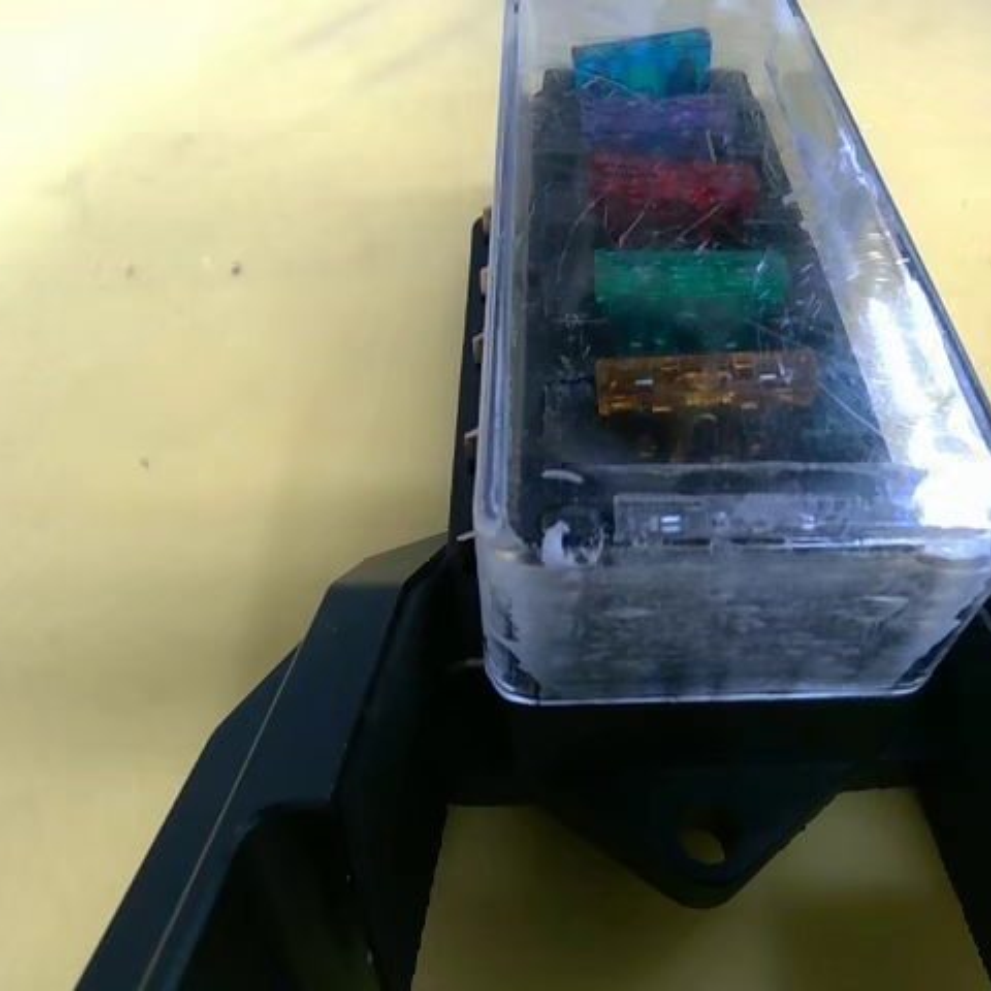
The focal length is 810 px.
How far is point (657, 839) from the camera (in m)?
0.074
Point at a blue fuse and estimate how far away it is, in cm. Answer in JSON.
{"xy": [657, 62], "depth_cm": 10.8}
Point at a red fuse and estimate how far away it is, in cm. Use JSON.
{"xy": [651, 197], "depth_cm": 9.0}
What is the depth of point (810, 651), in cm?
6.6
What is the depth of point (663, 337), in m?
0.075
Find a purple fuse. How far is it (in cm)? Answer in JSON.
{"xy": [684, 124], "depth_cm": 10.0}
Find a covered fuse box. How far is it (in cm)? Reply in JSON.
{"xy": [752, 490], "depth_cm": 6.1}
